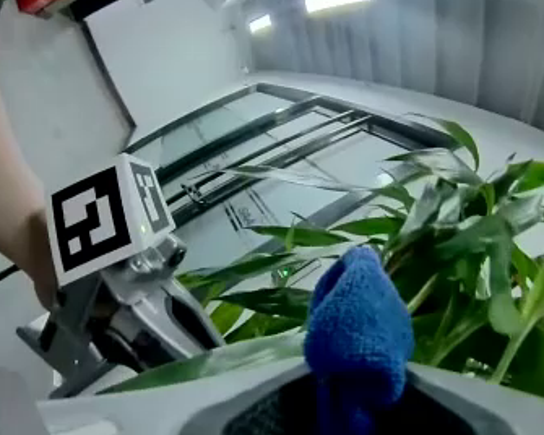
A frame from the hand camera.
Depth to the point at (353, 424), please. In centimeters, please. Answer: around 6.4 cm
Measure the point at (275, 159) to the point at (528, 93), straight line. In centimeters, please. Answer: around 194.1 cm
Determine whether the point at (528, 93) is positioned farther from the camera than the point at (210, 70). Write 1 for yes and 0 for no. Answer: 0
